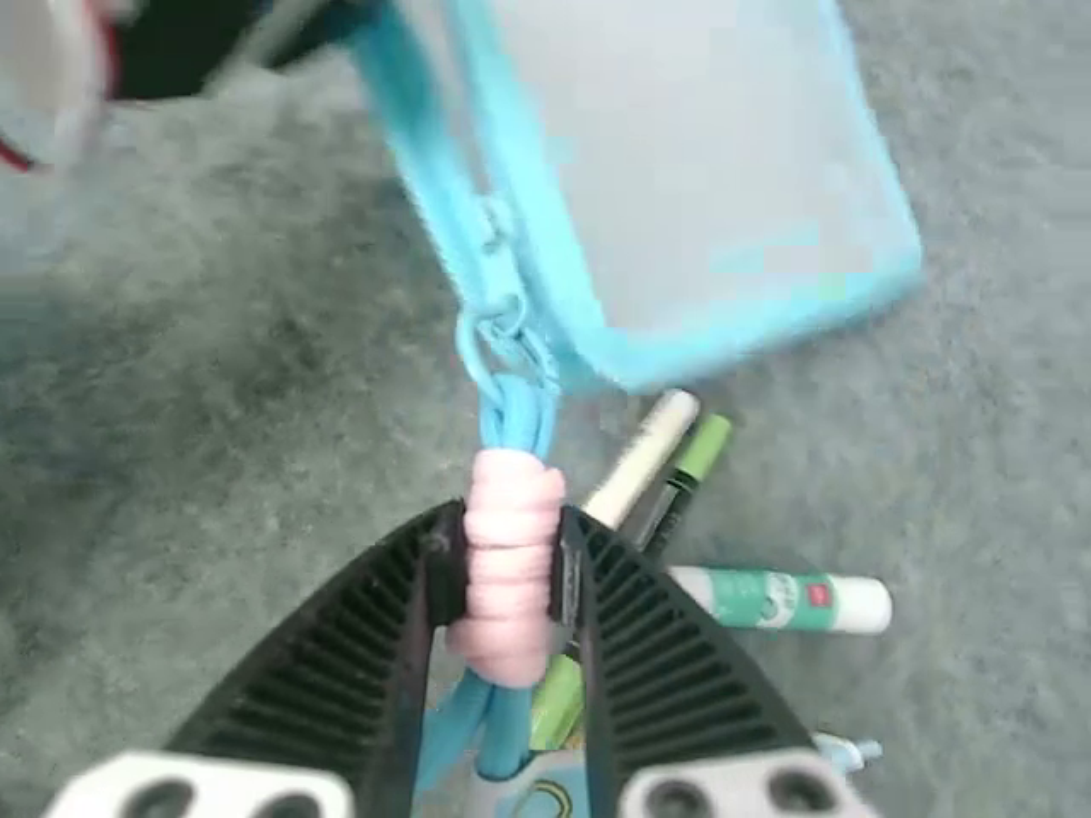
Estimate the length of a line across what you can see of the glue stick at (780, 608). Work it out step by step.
Actual size ~ 1.9 cm
Edges: (779, 628), (782, 574)
Size in the image = sqrt((782 - 779)**2 + (628 - 574)**2) = 54 px
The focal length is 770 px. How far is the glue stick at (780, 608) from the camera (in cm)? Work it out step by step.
Depth = focal length * actual size / size in the image = 770 * 1.9 / 54 = 27.1 cm
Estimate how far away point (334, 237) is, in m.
0.257
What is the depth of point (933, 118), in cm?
32.5
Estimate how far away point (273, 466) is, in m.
0.245
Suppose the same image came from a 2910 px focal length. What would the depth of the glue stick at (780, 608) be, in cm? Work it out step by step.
Depth = focal length * actual size / size in the image = 2910 * 1.9 / 54 = 102.4 cm
